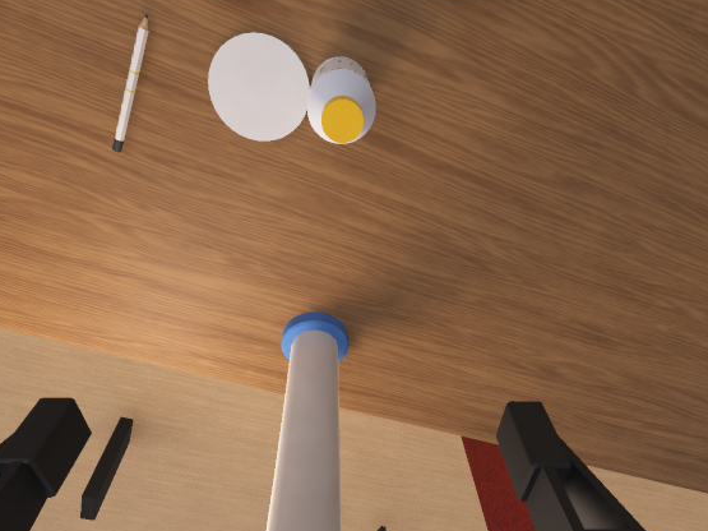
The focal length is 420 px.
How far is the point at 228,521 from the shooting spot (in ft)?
7.847

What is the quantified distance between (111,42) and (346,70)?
0.222 metres

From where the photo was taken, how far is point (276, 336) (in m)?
0.568

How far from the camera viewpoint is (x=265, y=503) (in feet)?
7.536

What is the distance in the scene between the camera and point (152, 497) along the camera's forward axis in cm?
222.2

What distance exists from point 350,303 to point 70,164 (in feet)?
1.136

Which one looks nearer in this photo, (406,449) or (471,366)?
(471,366)

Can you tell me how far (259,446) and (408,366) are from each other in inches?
65.56

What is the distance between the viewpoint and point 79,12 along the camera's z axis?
35.7 cm

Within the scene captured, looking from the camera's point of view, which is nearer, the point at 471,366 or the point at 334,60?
the point at 334,60

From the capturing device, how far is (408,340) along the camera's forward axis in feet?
1.908

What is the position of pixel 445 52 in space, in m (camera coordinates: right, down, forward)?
(0.083, -0.193, 0.389)

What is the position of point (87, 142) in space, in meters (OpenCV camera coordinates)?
(-0.269, -0.124, 0.416)

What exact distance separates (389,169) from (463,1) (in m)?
0.158

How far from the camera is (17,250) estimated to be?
1.571ft

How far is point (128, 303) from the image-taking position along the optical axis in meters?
0.527

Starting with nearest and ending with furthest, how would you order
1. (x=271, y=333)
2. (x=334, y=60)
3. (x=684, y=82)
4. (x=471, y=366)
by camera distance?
(x=334, y=60) → (x=684, y=82) → (x=271, y=333) → (x=471, y=366)
